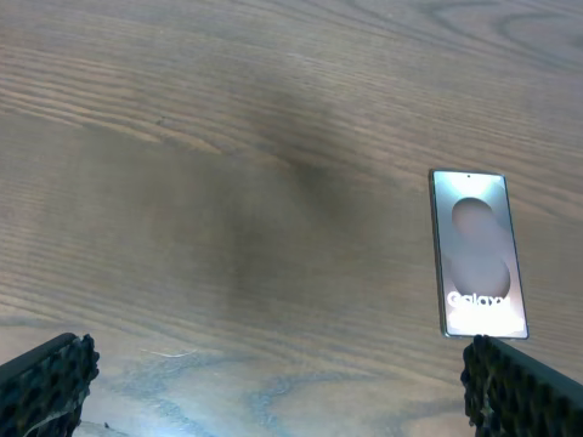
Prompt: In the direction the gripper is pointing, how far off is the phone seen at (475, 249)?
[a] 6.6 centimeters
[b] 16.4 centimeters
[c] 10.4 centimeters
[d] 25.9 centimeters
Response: [d]

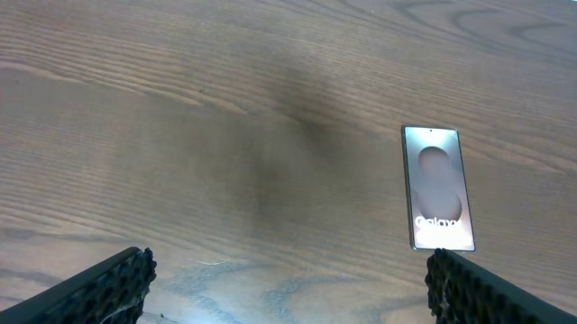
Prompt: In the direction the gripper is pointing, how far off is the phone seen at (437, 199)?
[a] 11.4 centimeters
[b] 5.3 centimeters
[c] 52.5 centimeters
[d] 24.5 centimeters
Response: [d]

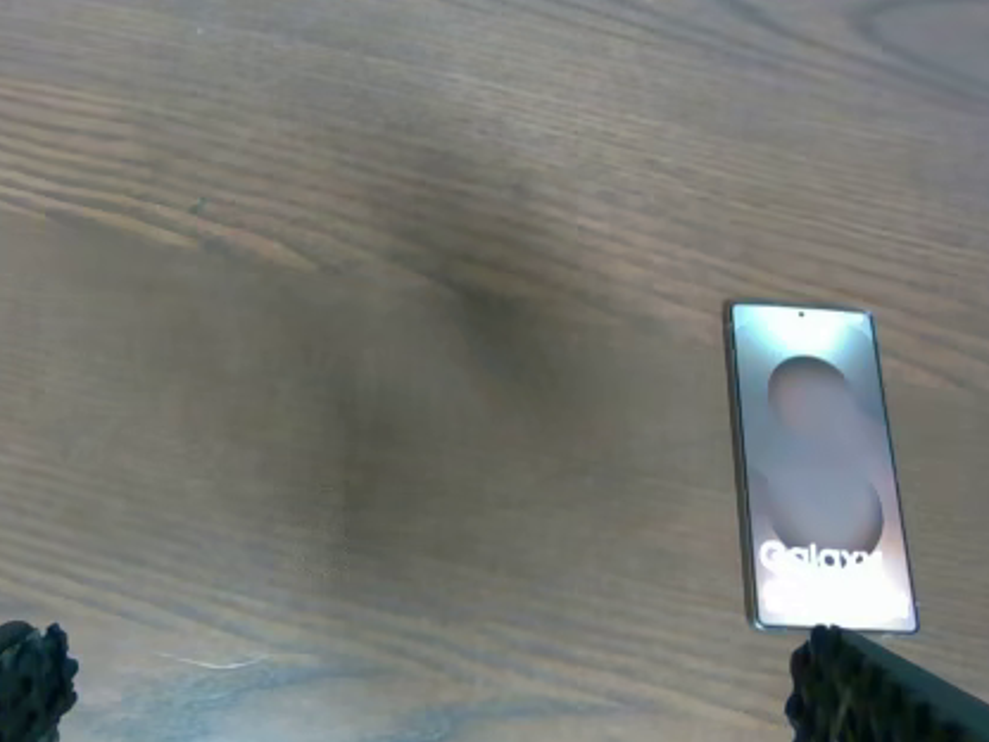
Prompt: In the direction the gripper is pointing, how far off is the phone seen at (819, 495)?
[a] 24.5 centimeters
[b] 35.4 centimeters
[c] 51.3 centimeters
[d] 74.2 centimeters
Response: [a]

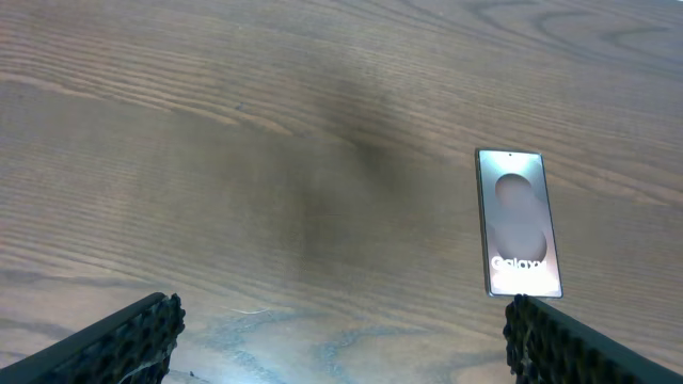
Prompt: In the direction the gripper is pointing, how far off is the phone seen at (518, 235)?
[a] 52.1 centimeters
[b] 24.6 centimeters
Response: [b]

